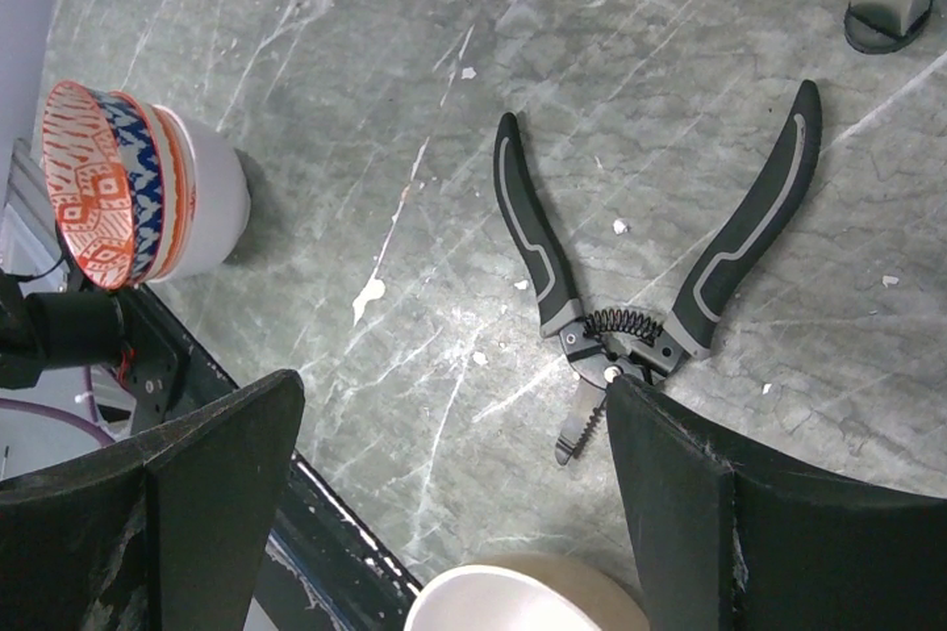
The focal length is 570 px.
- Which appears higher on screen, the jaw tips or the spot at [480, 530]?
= the jaw tips
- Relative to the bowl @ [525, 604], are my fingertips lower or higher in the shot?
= higher
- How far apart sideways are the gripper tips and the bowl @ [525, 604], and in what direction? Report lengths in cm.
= 2.9 right
